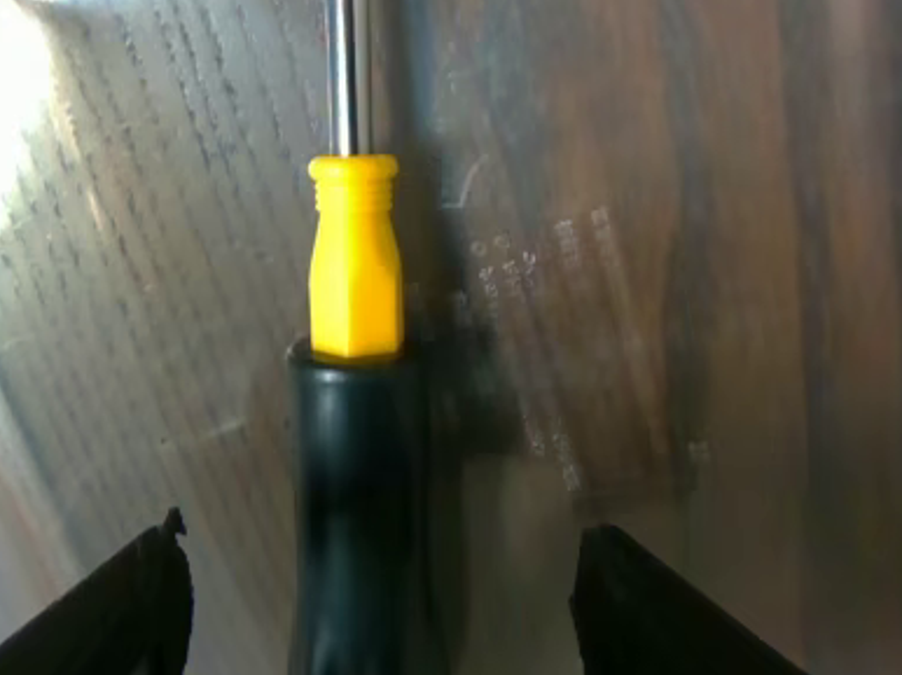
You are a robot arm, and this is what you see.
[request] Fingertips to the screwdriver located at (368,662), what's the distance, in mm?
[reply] approximately 10 millimeters
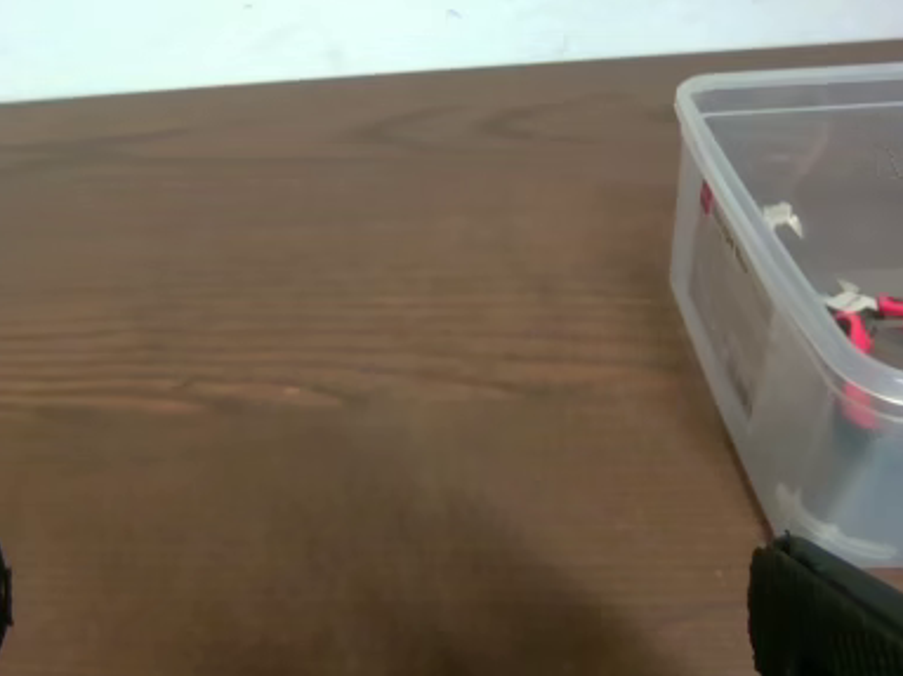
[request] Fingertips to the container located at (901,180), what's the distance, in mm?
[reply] approximately 349 millimeters
